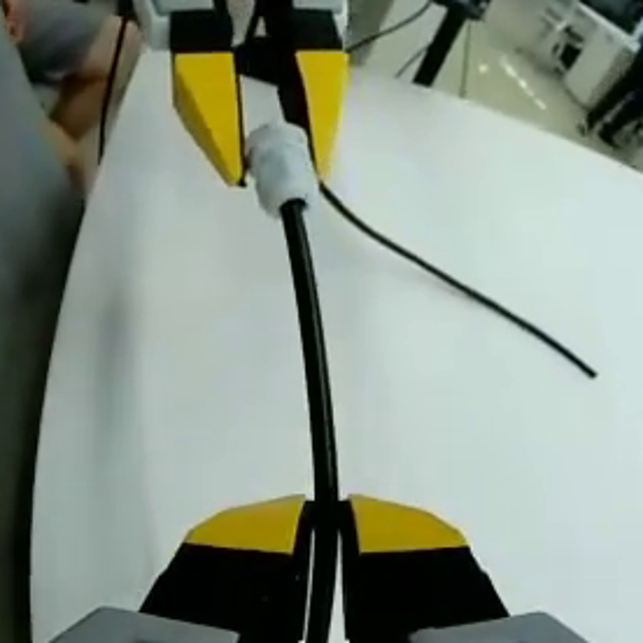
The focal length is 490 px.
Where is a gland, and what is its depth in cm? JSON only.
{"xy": [273, 166], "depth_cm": 14.9}
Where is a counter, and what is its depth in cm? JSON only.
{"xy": [476, 471], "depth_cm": 27.7}
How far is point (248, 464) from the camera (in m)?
0.24
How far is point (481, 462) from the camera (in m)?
0.28
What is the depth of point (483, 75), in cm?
326.7
